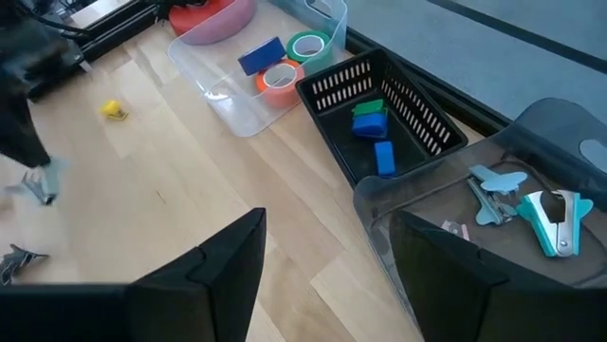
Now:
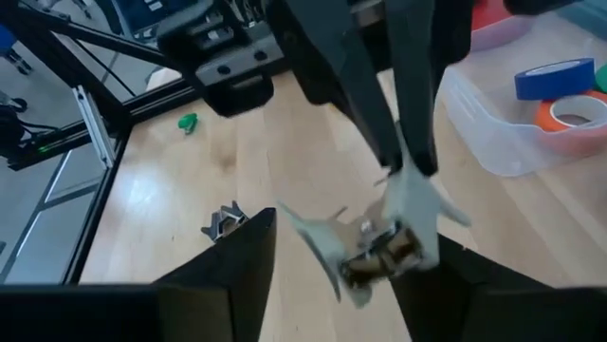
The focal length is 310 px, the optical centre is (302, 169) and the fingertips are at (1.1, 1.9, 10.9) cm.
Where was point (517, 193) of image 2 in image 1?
[259, 146]
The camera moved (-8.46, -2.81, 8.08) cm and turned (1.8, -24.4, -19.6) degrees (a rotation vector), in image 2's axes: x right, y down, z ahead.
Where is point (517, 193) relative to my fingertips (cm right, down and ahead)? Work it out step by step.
Match in image 1: (259, 146)
Lens distortion: small
Corrected for the turn = (259, 146) rotated by (-1.8, 24.4, 19.6) degrees = (400, 165)
Disparity in x = 400 - 517 = -117 px
Pixels from centre = 400 - 302 = 98 px
Depth = (focal length · move right - pixels from centre · move ahead) / disparity = (310 · (-8.46) - 98 · 8.08) / (-117) = (-2622.6 - 791.84) / (-117) = -3414.44 / (-117) = 29.2 cm
Right of the camera ≈ 20.5 cm
Down from the camera ≈ 2.3 cm
Offset = (right, down, depth) - fingertips = (20.5, 2.3, 29.2) - (1.1, 1.9, 10.9) = (19.4, 0.4, 18.3) cm
Would the fingertips close on that exact spot? no
